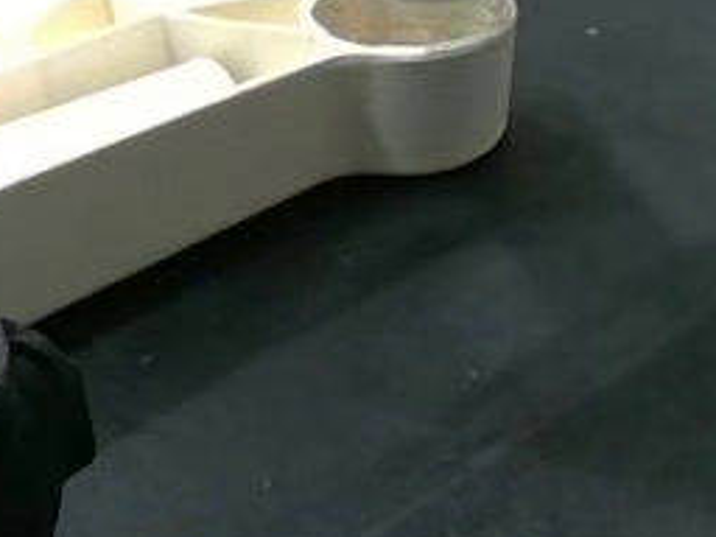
<question>depth of the spot at column 138, row 440
No need to be exact.</question>
<answer>around 22 cm</answer>
<question>Using depth, how far is the spot at column 317, row 29 from the spot at column 627, row 32? No need to be exact.</question>
<answer>around 13 cm</answer>
<question>Ranking the spot at column 378, row 130 and the spot at column 627, row 32 by distance from the camera, which comes out farther?</question>
<answer>the spot at column 627, row 32</answer>
